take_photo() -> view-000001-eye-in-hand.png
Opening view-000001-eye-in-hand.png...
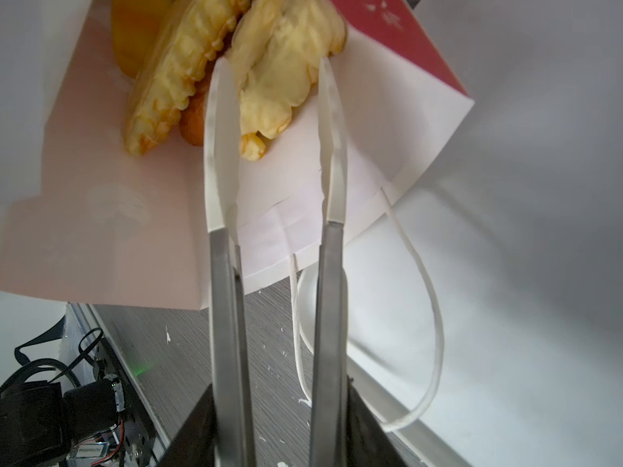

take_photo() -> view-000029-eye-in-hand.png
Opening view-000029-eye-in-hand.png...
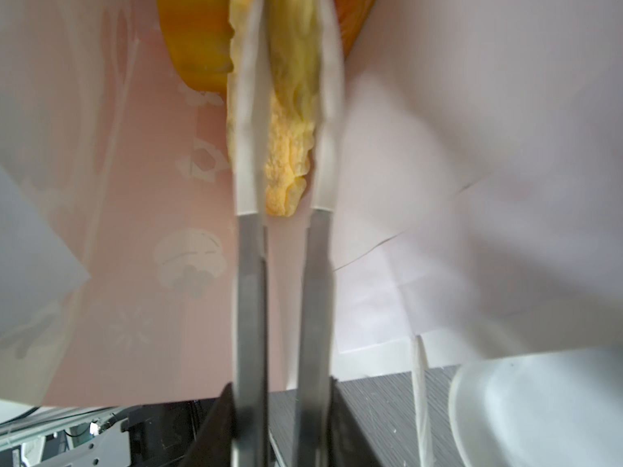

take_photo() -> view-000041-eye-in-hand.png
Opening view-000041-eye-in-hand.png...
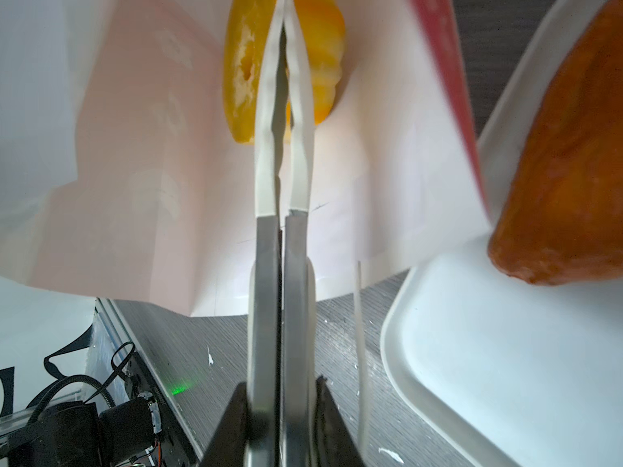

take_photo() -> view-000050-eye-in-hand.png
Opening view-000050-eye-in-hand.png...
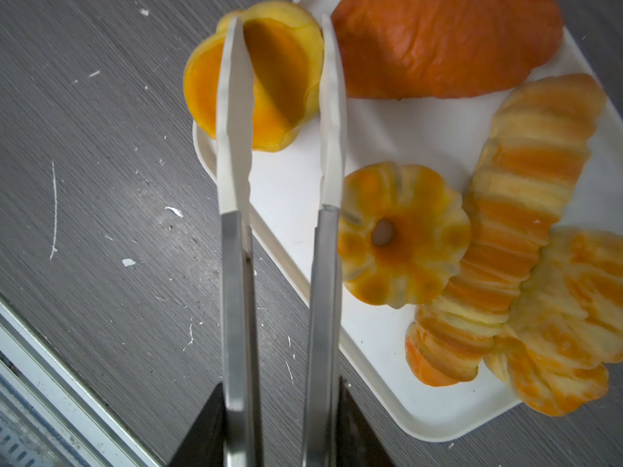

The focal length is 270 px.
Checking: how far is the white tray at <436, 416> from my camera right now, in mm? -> 234 millimeters.
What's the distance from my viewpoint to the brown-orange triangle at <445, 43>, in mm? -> 153 millimeters.
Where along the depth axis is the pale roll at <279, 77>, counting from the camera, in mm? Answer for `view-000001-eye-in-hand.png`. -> 156 millimeters.
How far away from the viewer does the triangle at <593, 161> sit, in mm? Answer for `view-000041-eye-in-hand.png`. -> 108 millimeters.
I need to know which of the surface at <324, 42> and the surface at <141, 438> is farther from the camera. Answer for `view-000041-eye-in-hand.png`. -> The surface at <141, 438>.
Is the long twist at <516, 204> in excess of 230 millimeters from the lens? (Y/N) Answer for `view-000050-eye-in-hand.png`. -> N.
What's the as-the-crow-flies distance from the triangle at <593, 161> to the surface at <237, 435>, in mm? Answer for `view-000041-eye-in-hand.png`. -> 143 millimeters.
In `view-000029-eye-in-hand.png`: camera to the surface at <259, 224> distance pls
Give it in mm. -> 84 millimeters.
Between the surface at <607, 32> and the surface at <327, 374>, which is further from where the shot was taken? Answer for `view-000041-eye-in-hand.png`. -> The surface at <327, 374>.
